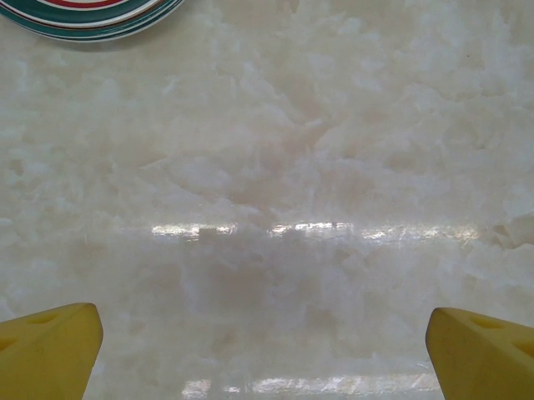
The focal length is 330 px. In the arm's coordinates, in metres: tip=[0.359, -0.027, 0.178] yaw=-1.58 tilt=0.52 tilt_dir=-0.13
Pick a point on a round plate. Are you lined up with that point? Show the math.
Round plate: pixel (51, 17)
Spot straight below the gripper: (249, 258)
Offset right in the picture ≈ -0.141 m
Offset up in the picture ≈ 0.173 m
Picture right, in the arm's axes = (cos(yaw), sin(yaw)) = (cos(-1.58), sin(-1.58)) = (-0.009, -1.000)
Picture up, in the arm's axes = (-sin(yaw), cos(yaw)) = (1.000, -0.009)
Move = offset right × picture right + offset up × picture up = -0.141 × (-0.009, -1.000) + 0.173 × (1.000, -0.009) = (0.174, 0.139) m
Goal = tip + move = (0.359, -0.027) + (0.174, 0.139) = (0.533, 0.112) m
Distance to move = √(0.174² + 0.139²) = 0.223 m
Lined up (within 0.02 m)? 0.223 ≥ 0.02, so no
